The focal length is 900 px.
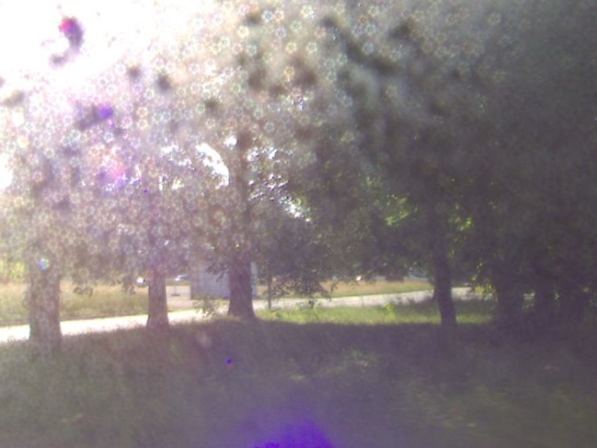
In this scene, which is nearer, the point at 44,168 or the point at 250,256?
the point at 44,168

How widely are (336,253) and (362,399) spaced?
49.7 ft

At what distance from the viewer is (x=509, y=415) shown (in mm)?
8315

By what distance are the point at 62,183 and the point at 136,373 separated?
4.22 meters

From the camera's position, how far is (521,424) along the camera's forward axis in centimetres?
796

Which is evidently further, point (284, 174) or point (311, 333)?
point (284, 174)

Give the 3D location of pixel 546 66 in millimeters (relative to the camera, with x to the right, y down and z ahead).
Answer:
(2800, -1742, 10996)

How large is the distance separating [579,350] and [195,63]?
8.43 m

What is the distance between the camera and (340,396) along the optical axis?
8.93 meters

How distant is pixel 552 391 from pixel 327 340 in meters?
7.56

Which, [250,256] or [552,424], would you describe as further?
[250,256]

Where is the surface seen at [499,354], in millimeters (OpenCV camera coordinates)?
(2926, 1880, 13983)

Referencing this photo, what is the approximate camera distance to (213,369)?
11.0 meters

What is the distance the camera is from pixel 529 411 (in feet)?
28.1

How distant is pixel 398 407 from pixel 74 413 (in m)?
3.05

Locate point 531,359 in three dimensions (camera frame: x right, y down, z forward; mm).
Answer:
(3310, 1893, 13674)

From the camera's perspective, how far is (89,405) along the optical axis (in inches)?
308

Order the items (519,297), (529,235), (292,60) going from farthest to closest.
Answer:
(519,297) > (529,235) > (292,60)

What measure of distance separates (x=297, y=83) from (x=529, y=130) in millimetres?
3978

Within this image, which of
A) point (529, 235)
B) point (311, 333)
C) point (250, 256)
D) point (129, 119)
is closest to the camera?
point (129, 119)

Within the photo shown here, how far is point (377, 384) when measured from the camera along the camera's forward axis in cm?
977

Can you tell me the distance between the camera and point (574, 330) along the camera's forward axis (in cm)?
1814

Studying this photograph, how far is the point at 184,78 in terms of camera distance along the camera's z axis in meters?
10.1
